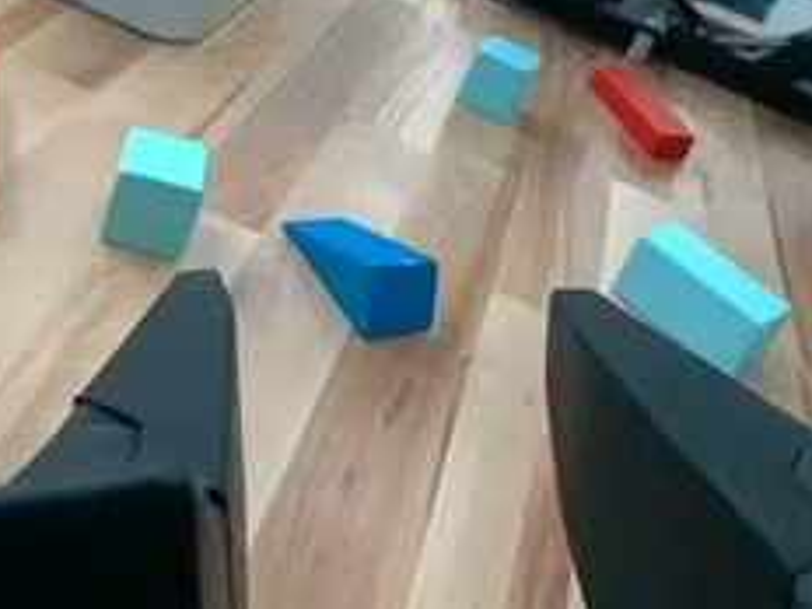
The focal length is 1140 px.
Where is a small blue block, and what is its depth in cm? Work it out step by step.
Location: (383, 278)
Opposite edges: (340, 219), (419, 330)
Apparent size = sqrt((419 - 340)^2 + (330 - 219)^2) = 136 px
Actual size: about 5.1 cm
Distance from the camera = focal length * actual size / apparent size = 1140 * 5.1 / 136 = 42.8 cm
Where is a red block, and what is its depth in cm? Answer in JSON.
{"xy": [656, 127], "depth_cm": 61.4}
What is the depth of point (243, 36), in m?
0.562
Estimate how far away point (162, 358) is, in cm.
7.8
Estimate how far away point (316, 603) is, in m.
0.293
